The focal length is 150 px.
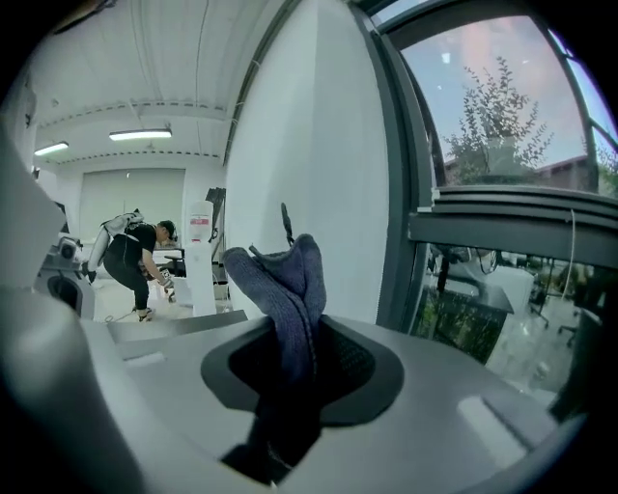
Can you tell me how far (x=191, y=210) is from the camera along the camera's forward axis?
4.295 feet

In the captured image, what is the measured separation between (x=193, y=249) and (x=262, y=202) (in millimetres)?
1338

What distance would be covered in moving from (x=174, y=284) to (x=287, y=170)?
2.090 m

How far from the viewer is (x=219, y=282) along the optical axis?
193.5cm

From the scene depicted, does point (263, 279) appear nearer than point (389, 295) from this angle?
Yes

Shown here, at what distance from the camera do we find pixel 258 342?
7.1 cm

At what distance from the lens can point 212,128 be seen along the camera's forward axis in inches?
80.49

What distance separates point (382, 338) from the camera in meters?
0.064

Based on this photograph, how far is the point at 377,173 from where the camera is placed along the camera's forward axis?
27.6 cm

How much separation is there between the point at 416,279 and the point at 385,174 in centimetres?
33.2

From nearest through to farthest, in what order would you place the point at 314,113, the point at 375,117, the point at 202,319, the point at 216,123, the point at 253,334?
1. the point at 253,334
2. the point at 314,113
3. the point at 375,117
4. the point at 202,319
5. the point at 216,123

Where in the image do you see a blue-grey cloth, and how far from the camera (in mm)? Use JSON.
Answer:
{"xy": [287, 290], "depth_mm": 96}

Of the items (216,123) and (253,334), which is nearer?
(253,334)

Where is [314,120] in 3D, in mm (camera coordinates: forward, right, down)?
(185, 14, -190)

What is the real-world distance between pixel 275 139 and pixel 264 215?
0.203 metres

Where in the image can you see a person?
(130, 256)

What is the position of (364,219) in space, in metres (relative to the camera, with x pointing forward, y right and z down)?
(0.262, 0.112, -0.045)

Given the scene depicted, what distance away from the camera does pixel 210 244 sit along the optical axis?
4.534ft

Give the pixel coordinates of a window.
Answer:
[502, 126]

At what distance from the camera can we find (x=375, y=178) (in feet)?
0.895
